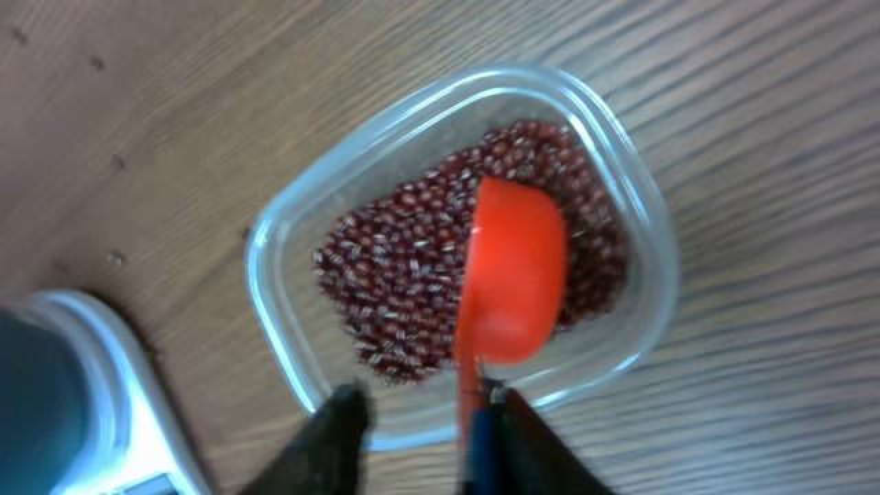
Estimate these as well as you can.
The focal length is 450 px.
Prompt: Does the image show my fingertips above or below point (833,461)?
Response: Above.

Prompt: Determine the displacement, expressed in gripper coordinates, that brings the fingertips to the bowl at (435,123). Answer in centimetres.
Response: 0.1cm to the left / 4.4cm up / 9.4cm forward.

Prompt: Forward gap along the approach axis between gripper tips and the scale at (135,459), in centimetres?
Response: 15.5cm.

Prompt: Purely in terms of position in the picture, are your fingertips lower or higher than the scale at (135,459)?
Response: Higher.

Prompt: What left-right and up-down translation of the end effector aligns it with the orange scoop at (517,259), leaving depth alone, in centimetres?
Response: 2.4cm to the right / 1.3cm up.

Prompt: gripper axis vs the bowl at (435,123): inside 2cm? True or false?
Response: False.

